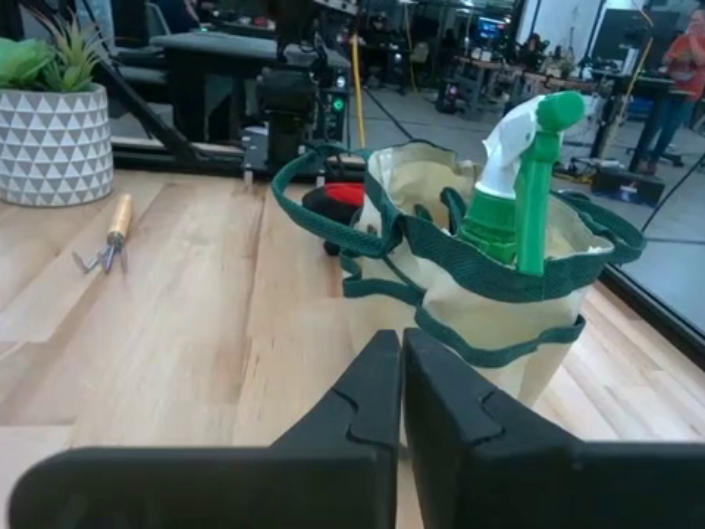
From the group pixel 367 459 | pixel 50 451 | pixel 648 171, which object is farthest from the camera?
pixel 648 171

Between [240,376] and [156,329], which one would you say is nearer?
[240,376]

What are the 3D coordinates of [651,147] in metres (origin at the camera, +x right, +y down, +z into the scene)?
(3.044, -1.189, 4.783)

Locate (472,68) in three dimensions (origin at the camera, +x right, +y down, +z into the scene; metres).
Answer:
(1.508, -2.468, 5.970)

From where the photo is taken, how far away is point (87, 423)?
281 mm

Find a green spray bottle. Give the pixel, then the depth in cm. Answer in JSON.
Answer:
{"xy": [522, 185], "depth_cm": 21.1}

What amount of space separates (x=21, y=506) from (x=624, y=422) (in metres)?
0.387

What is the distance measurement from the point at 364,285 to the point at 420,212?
0.463 ft

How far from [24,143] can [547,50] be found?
565.1 cm

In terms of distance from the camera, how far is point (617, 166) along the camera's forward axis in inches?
169.83

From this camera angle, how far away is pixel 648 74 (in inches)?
157.74

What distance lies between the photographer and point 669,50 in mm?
3937

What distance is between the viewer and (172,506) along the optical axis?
3.5cm

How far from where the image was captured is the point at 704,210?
13.223 feet

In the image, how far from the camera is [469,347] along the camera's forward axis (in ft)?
0.794

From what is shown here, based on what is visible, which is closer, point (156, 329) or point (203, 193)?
point (156, 329)

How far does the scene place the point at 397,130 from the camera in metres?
5.405

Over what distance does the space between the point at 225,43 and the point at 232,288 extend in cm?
92.5
